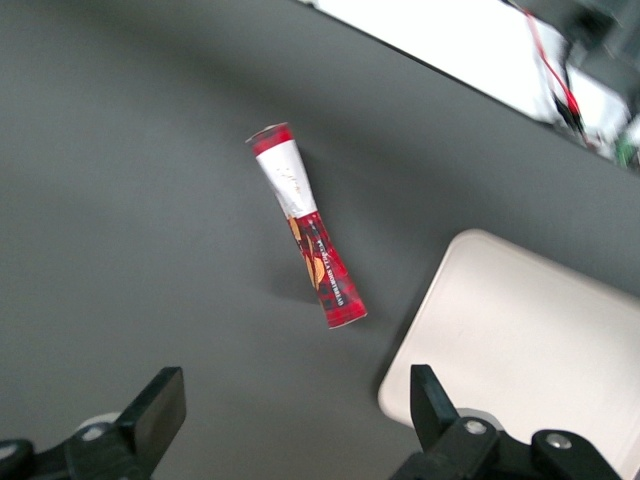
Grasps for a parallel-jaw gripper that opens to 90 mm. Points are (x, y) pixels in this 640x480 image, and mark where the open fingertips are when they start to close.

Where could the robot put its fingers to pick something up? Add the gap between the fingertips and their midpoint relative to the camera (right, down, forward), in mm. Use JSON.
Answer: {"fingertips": [[286, 237], [331, 218]], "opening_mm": 51, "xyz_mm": [-14, -18, 409]}

